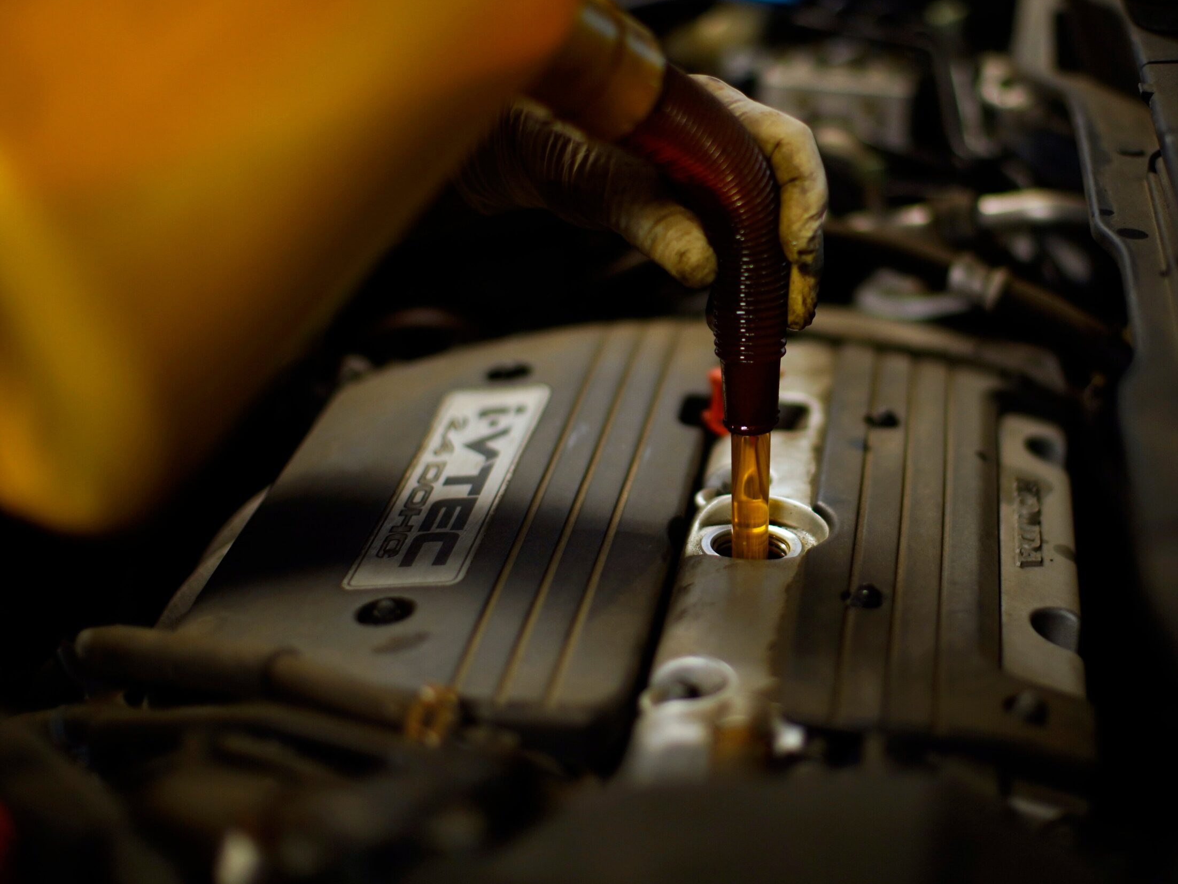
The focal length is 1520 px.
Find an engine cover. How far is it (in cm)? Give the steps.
Location: (594, 542)
Edges: (238, 535), (1066, 556)
Span in pixels = √((1066 − 238)² + (556 − 535)²) = 828 px
Real span ≈ 33.4 cm
Depth = focal length × real span ÷ span in pixels = 1520 × 33.4 ÷ 828 = 61.3 cm
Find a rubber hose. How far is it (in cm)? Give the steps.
Location: (731, 234)
Edges: (673, 67), (772, 429)
Span in pixels = √((772 − 673)² + (429 − 67)²) = 375 px
Real span ≈ 13.6 cm
Depth = focal length × real span ÷ span in pixels = 1520 × 13.6 ÷ 375 = 55.1 cm
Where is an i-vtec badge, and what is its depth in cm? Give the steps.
Location: (449, 490)
Edges: (384, 586), (520, 386)
Span in pixels = √((520 − 384)² + (586 − 386)²) = 242 px
Real span ≈ 10.4 cm
Depth = focal length × real span ÷ span in pixels = 1520 × 10.4 ÷ 242 = 65.3 cm
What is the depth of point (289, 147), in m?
0.52
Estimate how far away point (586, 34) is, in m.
0.50
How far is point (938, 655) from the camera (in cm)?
54.9
